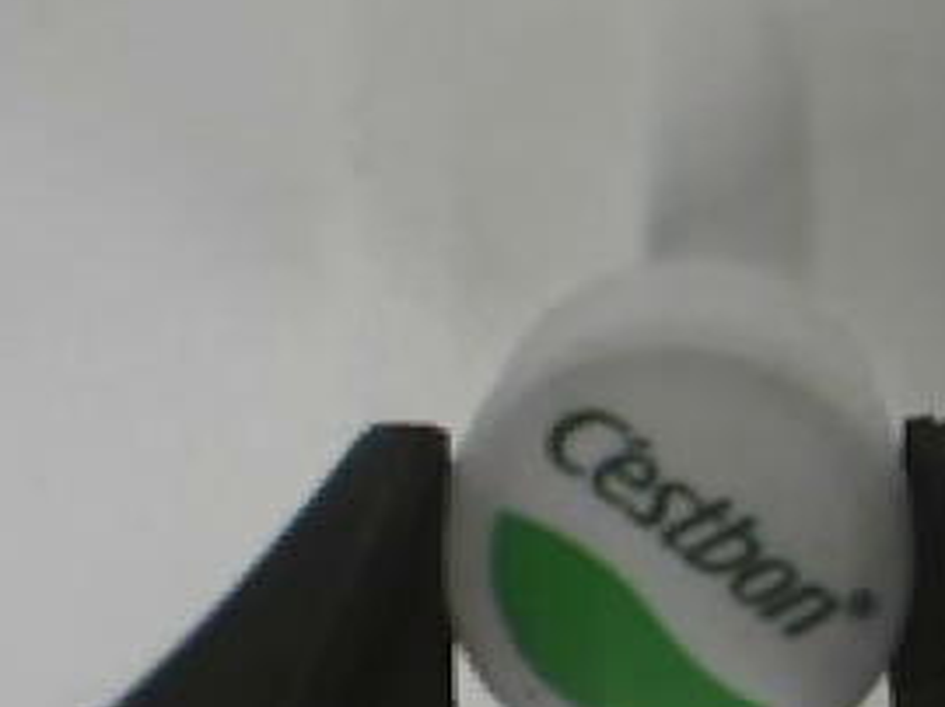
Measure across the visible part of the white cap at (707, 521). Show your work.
Physical size ≈ 2.9 cm
Endpoints: (449, 521), (904, 521)
Apparent size = 904 − 449 = 455 px
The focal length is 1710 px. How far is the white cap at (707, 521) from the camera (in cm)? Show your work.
Distance = focal length × physical size ÷ apparent size = 1710 × 2.9 ÷ 455 = 10.9 cm
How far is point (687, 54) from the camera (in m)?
0.14
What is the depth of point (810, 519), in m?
0.10
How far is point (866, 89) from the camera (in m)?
0.14
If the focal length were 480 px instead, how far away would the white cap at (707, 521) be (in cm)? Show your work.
Distance = focal length × physical size ÷ apparent size = 480 × 2.9 ÷ 455 = 3.1 cm
